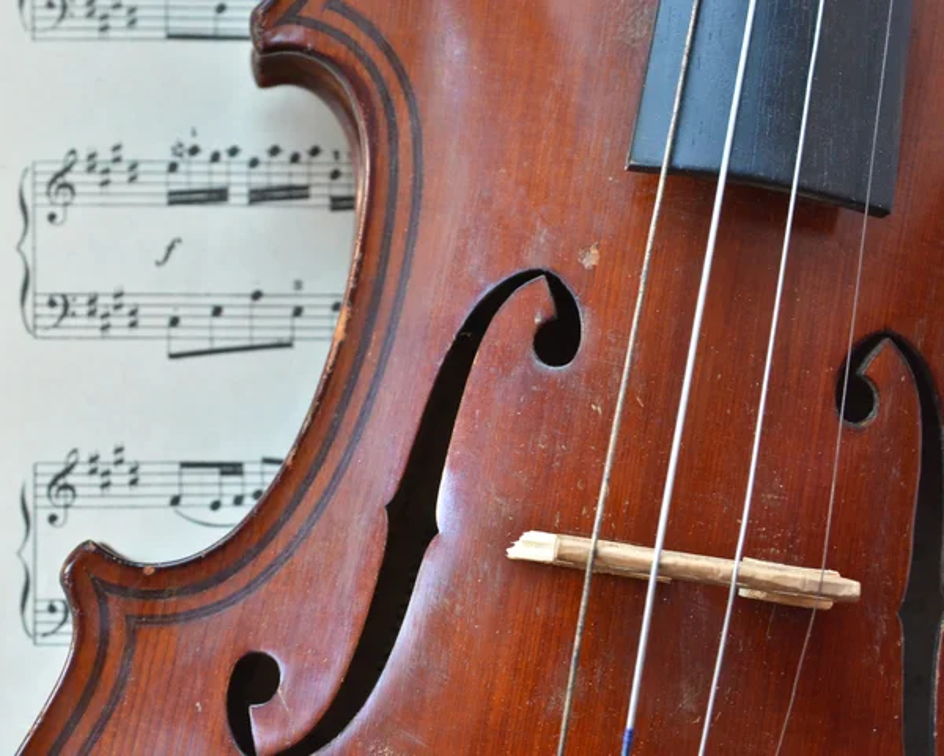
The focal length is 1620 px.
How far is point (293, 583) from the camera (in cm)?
24.0
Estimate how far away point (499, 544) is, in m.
0.24
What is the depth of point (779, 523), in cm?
24.0
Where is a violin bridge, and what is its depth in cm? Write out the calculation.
Pixel: (691, 569)
Opposite edges: (515, 544), (861, 591)
Size in pixels = √((861 − 515)² + (591 − 544)²) = 349 px
Real size ≈ 5.0 cm
Depth = focal length × real size / size in pixels = 1620 × 5.0 / 349 = 23.2 cm
